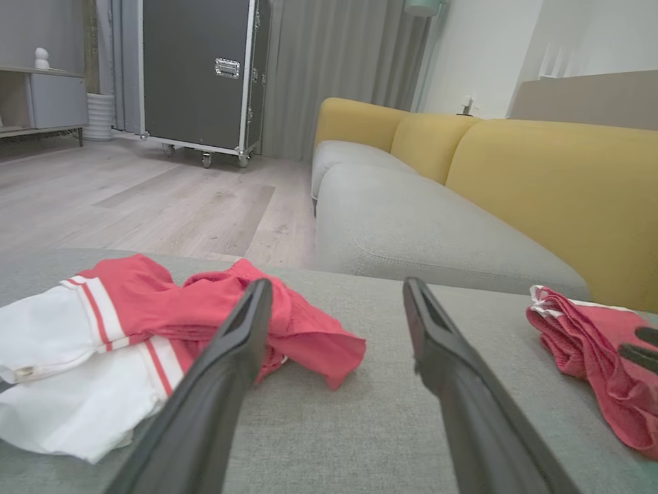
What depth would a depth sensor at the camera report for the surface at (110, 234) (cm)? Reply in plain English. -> The surface at (110, 234) sits 125.4 cm from the camera.
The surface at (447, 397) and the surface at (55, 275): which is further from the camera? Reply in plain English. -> Looking at the surface at (447, 397) and the surface at (55, 275), the one further back is the surface at (55, 275).
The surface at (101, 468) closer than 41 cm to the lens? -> Yes.
